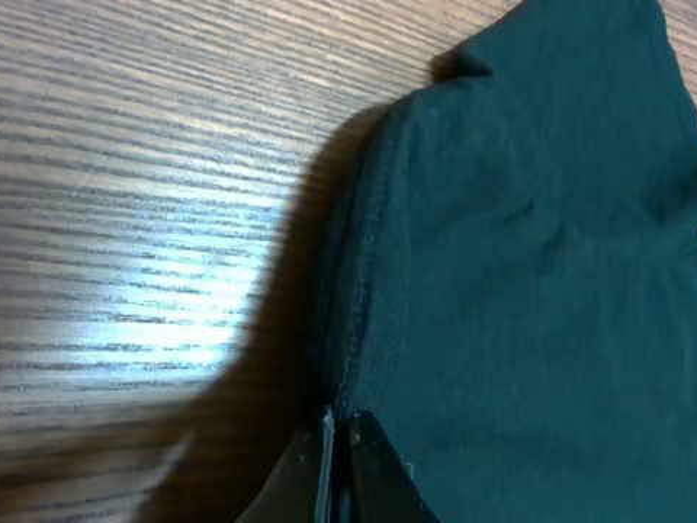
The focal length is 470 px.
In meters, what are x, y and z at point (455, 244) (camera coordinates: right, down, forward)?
(0.037, -0.006, 0.166)

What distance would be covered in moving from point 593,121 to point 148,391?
8.44 inches

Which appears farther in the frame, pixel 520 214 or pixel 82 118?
pixel 520 214

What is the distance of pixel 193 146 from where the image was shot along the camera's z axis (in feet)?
0.40

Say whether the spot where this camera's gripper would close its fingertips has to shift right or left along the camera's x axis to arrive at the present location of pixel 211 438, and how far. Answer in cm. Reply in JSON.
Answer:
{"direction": "left", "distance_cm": 3.2}

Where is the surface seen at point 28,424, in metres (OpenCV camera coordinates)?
(-0.068, 0.035, 0.098)

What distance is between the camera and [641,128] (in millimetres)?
236

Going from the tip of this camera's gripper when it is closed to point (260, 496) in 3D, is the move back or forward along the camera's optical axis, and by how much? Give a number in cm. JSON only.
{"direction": "back", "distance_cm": 3.5}

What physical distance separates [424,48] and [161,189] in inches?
4.19

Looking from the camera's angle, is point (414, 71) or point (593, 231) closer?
point (414, 71)

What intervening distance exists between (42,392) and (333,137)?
0.329ft

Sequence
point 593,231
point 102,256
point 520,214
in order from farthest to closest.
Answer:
point 593,231 > point 520,214 > point 102,256

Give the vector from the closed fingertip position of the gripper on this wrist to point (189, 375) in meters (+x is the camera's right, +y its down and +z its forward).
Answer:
(-0.037, -0.006, 0.020)

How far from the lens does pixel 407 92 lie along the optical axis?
16.1 cm

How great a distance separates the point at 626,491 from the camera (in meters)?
0.20

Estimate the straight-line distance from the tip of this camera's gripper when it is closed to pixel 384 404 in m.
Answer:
0.05

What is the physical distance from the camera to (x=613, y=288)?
21.3 cm

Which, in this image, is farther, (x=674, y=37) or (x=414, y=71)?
(x=674, y=37)

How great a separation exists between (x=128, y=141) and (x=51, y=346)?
5.1 cm

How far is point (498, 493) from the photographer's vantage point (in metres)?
0.16

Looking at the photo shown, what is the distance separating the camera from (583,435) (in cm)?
19.2

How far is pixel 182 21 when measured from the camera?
12.4cm

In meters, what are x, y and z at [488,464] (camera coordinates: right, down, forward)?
(0.048, 0.070, 0.163)

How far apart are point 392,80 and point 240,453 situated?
0.407 feet

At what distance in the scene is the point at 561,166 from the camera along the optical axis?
20.4 centimetres

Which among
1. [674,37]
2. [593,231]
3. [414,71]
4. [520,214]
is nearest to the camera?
[414,71]

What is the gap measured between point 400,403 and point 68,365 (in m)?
0.09
